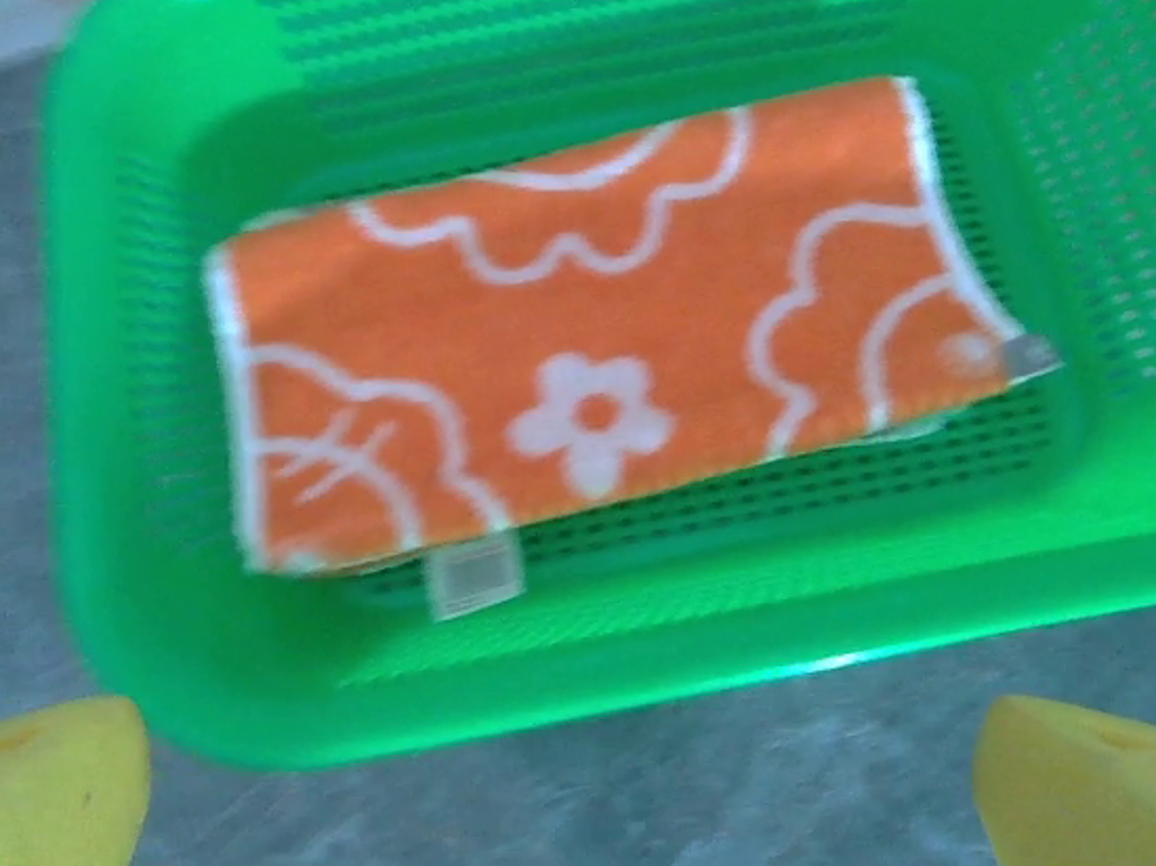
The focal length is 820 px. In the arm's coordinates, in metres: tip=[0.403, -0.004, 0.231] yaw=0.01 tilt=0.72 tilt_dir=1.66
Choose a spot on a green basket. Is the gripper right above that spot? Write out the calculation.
Green basket: pixel (255, 72)
Going straight down, the gripper lands at: (595, 688)
Error right in the image ≈ -0.123 m
Error up in the image ≈ 0.215 m
Image right, in the arm's axes = (cos(yaw), sin(yaw)) = (cos(0.01), sin(0.01)) = (1.000, 0.010)
Image up, in the arm's axes = (-sin(yaw), cos(yaw)) = (-0.010, 1.000)
Move = error right × image right + error up × image up = -0.123 × (1.000, 0.010) + 0.215 × (-0.010, 1.000) = (-0.125, 0.214) m
Goal = tip + move = (0.403, -0.004) + (-0.125, 0.214) = (0.278, 0.210) m
Length of the move = √((-0.125)² + 0.214²) = 0.248 m
Lined up (within 0.02 m)? 0.248 ≥ 0.02, so no
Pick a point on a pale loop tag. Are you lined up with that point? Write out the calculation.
Pale loop tag: pixel (476, 576)
Going straight down, the gripper lands at: (595, 688)
Error right in the image ≈ -0.040 m
Error up in the image ≈ 0.032 m
Image right, in the arm's axes = (cos(yaw), sin(yaw)) = (cos(0.01), sin(0.01)) = (1.000, 0.010)
Image up, in the arm's axes = (-sin(yaw), cos(yaw)) = (-0.010, 1.000)
Move = error right × image right + error up × image up = -0.040 × (1.000, 0.010) + 0.032 × (-0.010, 1.000) = (-0.040, 0.032) m
Goal = tip + move = (0.403, -0.004) + (-0.040, 0.032) = (0.363, 0.028) m
Length of the move = √((-0.040)² + 0.032²) = 0.051 m
Lined up (within 0.02 m)? 0.051 ≥ 0.02, so no
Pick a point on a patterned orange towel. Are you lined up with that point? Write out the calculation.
Patterned orange towel: pixel (652, 310)
Going straight down, the gripper lands at: (595, 688)
Error right in the image ≈ 0.020 m
Error up in the image ≈ 0.119 m
Image right, in the arm's axes = (cos(yaw), sin(yaw)) = (cos(0.01), sin(0.01)) = (1.000, 0.010)
Image up, in the arm's axes = (-sin(yaw), cos(yaw)) = (-0.010, 1.000)
Move = error right × image right + error up × image up = 0.020 × (1.000, 0.010) + 0.119 × (-0.010, 1.000) = (0.019, 0.119) m
Goal = tip + move = (0.403, -0.004) + (0.019, 0.119) = (0.422, 0.115) m
Length of the move = √(0.019² + 0.119²) = 0.121 m
Lined up (within 0.02 m)? 0.121 ≥ 0.02, so no
